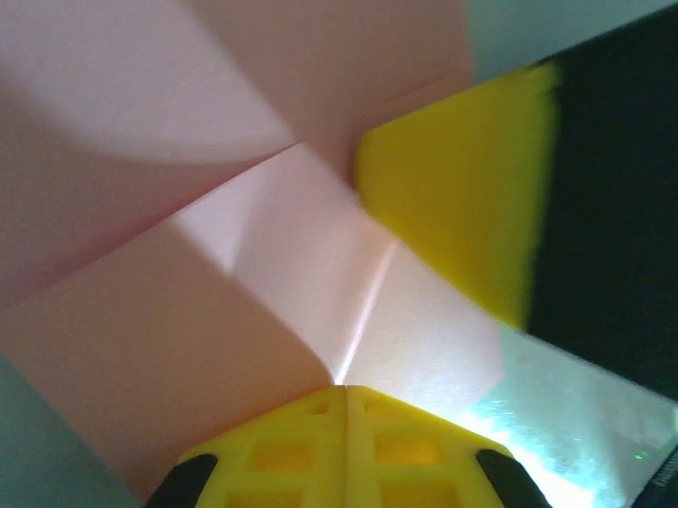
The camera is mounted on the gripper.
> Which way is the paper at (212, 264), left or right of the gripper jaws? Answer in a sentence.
Measured against the claw, the paper at (212, 264) lies left.
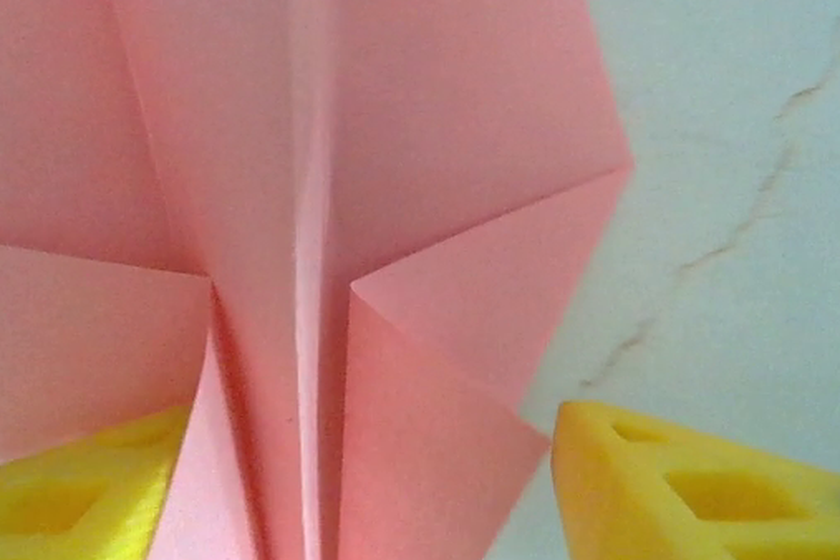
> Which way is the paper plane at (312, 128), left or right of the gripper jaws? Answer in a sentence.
Measured against the claw, the paper plane at (312, 128) lies left.
